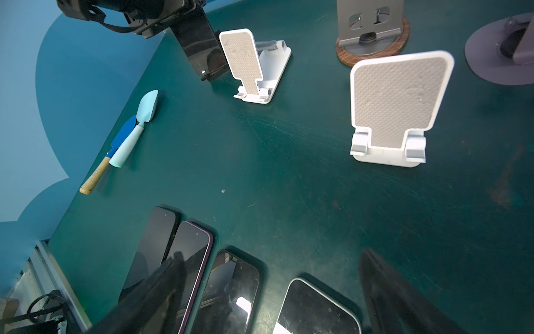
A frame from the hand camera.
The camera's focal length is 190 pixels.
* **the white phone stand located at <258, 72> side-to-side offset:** left: 1.1 centimeters
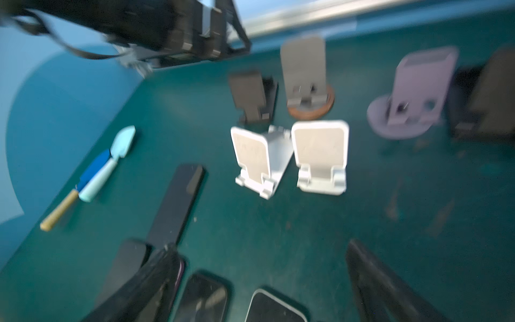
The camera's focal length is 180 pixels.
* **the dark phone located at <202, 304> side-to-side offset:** left: 7.4 centimeters
